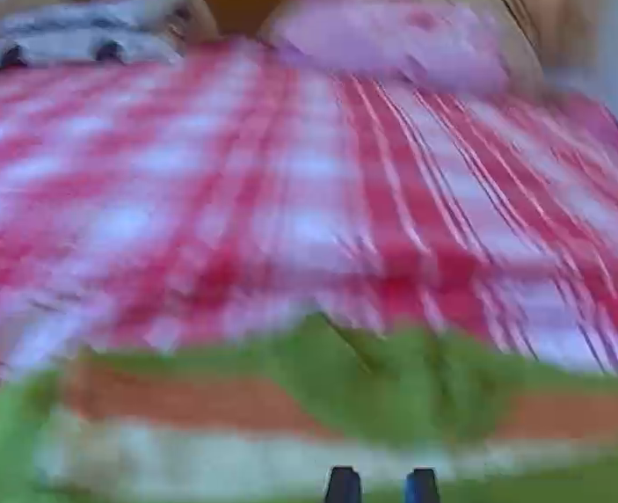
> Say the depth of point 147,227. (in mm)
Around 428 millimeters
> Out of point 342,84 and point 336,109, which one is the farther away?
Point 342,84
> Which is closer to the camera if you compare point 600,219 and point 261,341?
Point 261,341
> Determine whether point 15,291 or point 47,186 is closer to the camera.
Point 15,291
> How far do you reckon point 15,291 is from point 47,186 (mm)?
Around 205 millimeters
